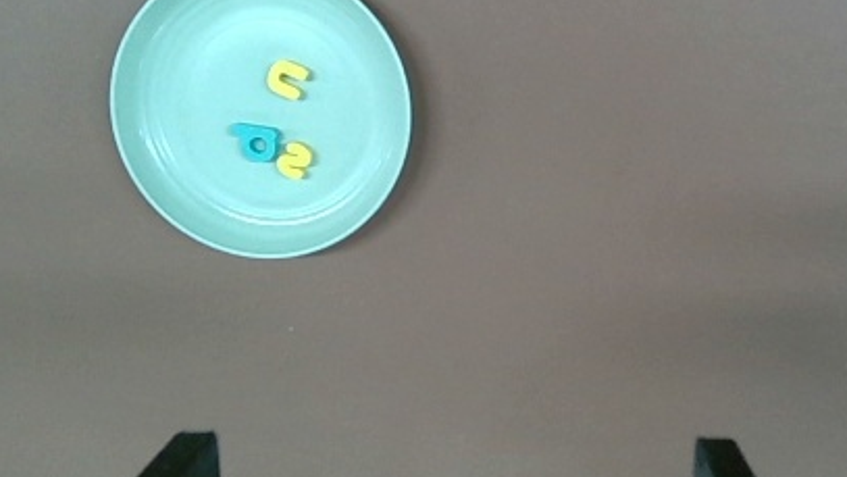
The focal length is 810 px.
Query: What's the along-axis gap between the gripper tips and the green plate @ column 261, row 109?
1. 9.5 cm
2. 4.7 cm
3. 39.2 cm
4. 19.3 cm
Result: 3. 39.2 cm
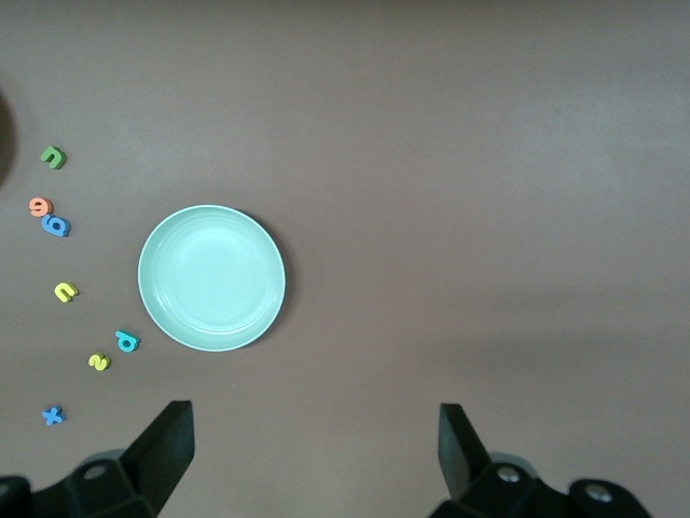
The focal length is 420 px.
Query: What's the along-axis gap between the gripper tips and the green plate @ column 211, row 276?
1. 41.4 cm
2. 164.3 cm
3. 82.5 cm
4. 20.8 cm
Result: 1. 41.4 cm
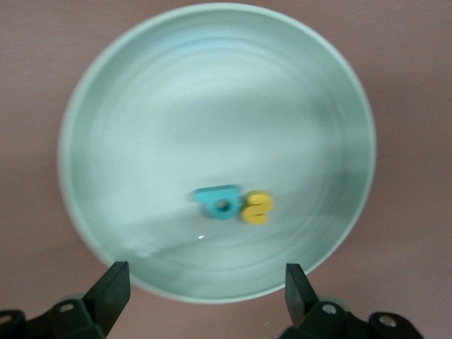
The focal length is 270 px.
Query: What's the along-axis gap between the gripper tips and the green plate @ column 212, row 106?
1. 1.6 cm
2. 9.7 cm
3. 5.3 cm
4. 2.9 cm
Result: 4. 2.9 cm
